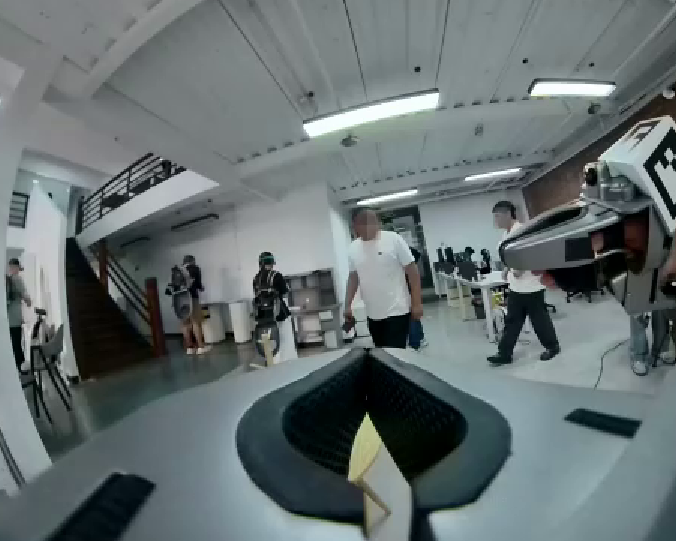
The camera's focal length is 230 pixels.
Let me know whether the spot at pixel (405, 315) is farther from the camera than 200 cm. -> no
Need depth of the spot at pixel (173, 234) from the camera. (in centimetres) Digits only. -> 454.4
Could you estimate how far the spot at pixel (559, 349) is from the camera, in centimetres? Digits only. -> 163.3
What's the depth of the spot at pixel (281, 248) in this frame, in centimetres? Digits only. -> 398.1
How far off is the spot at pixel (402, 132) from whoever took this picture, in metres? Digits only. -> 2.377
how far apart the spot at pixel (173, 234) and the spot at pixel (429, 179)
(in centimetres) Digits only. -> 567.8
